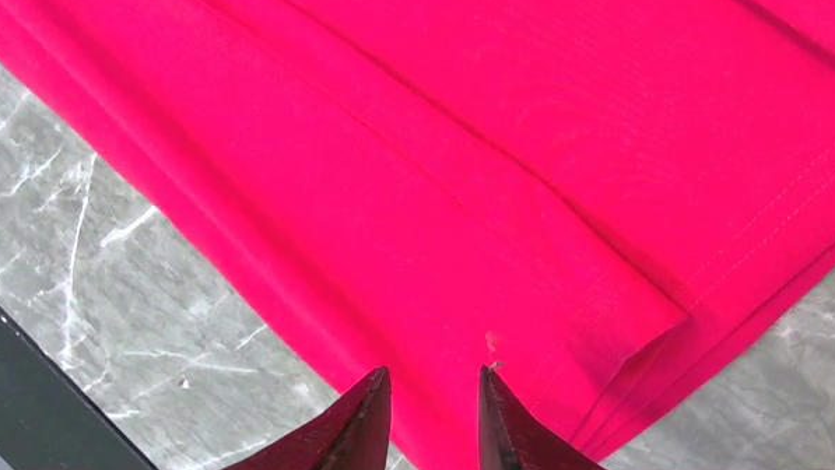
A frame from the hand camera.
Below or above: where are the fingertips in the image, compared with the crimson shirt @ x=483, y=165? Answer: below
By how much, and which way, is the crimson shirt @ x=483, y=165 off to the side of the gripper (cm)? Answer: right: 1.6
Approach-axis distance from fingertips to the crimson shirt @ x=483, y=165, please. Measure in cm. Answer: 7.7
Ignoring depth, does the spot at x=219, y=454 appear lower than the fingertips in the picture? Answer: yes
